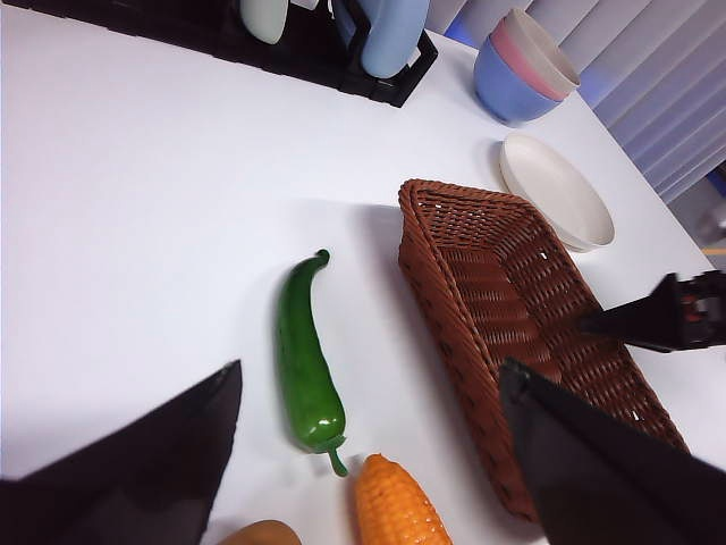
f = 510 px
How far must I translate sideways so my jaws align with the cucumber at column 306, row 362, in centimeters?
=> 4.0 left
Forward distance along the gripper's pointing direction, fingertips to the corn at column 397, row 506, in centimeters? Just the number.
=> 9.8
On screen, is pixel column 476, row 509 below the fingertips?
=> yes
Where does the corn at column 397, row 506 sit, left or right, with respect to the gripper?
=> right
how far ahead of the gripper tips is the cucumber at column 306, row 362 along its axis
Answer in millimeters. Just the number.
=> 160
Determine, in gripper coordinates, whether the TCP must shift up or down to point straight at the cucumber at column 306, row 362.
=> down
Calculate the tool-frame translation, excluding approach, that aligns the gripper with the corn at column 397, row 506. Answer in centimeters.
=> 1.4 right, 13.9 down
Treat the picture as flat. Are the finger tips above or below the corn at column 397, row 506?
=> above
